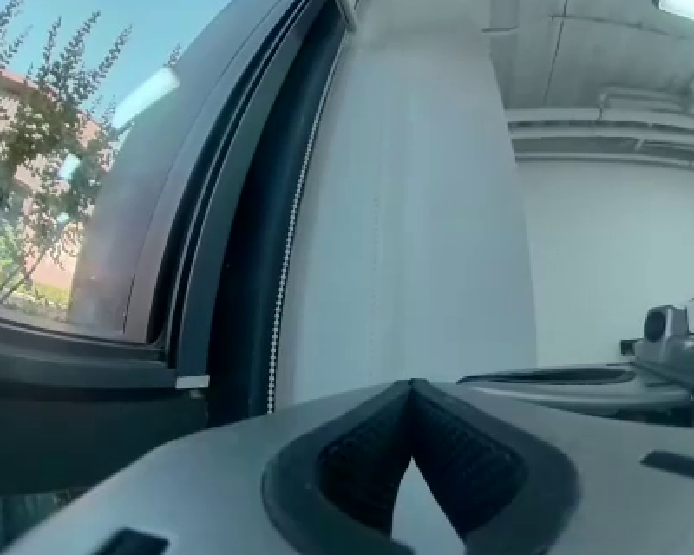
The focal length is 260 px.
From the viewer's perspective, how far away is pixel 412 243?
0.225 m

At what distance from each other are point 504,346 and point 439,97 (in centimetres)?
27.6

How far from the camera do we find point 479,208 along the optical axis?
0.203 m

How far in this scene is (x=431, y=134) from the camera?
0.797 ft

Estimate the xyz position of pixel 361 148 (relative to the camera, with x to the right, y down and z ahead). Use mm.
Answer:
(13, -147, 277)

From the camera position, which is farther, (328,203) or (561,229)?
(561,229)

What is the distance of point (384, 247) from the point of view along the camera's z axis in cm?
23.6

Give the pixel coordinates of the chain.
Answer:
(288,250)

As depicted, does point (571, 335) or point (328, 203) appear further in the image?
point (571, 335)

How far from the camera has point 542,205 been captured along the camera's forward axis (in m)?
1.501

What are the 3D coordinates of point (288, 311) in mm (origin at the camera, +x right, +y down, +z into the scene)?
(-58, 33, 263)

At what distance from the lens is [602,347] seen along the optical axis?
1112 mm

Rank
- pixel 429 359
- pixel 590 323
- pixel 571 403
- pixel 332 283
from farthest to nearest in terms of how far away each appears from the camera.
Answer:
1. pixel 590 323
2. pixel 332 283
3. pixel 429 359
4. pixel 571 403

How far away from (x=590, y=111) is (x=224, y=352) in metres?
2.136

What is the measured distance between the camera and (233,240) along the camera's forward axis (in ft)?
0.854

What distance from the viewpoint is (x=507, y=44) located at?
1.090 m

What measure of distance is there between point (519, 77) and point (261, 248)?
214.6 cm

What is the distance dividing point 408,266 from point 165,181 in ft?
0.859
